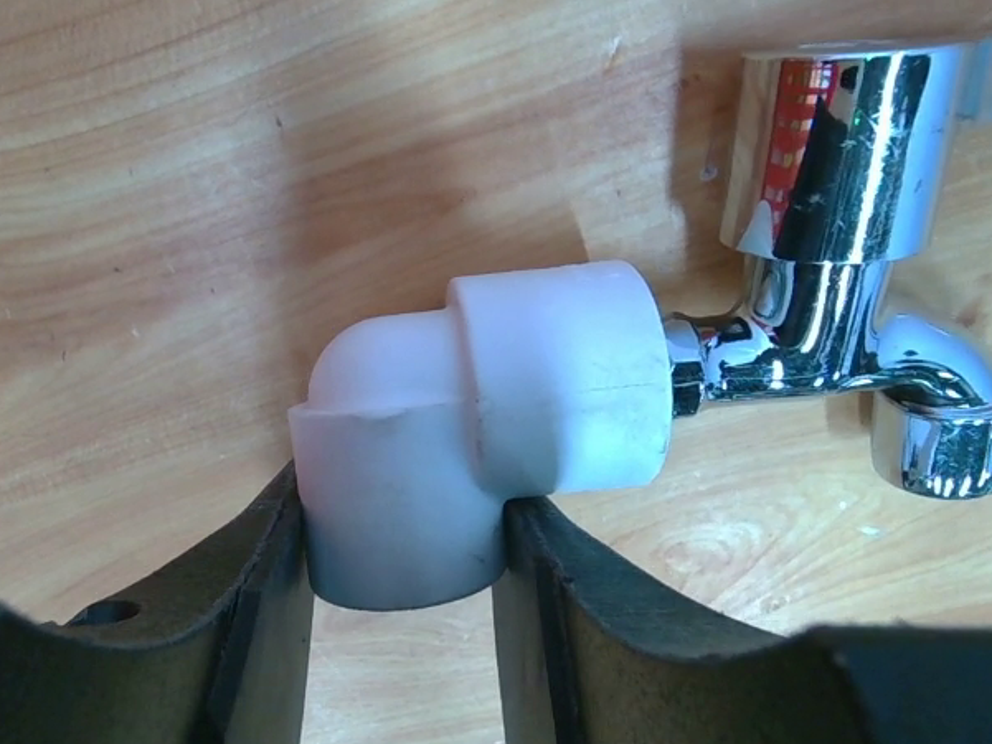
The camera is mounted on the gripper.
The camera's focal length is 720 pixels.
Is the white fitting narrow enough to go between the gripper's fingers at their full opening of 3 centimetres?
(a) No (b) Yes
a
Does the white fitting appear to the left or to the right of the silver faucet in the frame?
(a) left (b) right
a
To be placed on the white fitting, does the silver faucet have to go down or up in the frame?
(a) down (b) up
a
